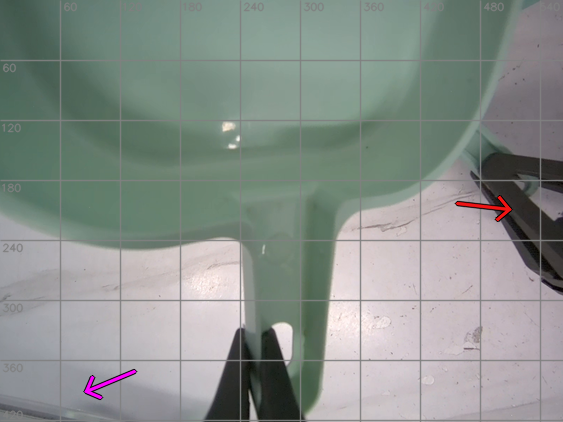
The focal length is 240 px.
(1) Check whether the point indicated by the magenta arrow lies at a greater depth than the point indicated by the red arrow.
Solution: yes
